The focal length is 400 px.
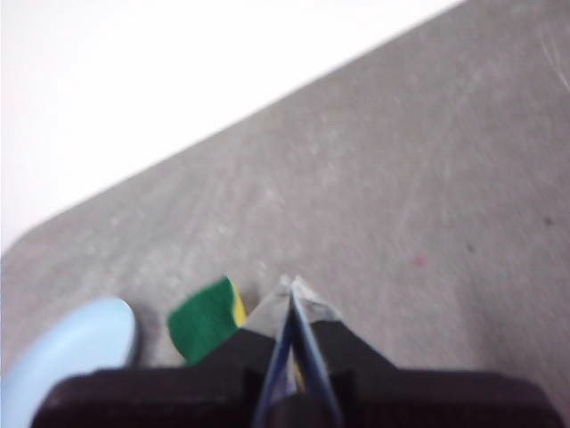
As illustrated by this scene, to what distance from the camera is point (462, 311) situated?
259 millimetres

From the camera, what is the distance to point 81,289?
22.95 inches

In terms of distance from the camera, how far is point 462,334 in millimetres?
248

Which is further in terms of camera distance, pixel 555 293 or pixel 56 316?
pixel 56 316

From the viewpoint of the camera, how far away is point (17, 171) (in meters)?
0.92

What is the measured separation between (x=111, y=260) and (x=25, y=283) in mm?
250

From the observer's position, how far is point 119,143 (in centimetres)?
86.5

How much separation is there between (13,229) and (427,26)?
3.497ft

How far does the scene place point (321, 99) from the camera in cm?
66.9

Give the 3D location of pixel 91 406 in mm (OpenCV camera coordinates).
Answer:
(-26, 25, 53)

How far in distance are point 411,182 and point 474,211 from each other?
0.08 meters

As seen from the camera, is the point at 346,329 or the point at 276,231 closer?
the point at 346,329

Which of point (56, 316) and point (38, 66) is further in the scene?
point (38, 66)

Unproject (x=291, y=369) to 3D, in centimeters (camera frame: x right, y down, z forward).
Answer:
(0.0, 4.6, 11.8)

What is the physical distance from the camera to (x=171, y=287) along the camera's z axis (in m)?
0.46

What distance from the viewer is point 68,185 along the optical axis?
0.94 m

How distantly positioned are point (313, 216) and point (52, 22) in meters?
0.64

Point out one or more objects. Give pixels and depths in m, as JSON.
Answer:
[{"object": "plate", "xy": [71, 349], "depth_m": 0.458}, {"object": "cloth", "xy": [207, 330], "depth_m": 0.321}]
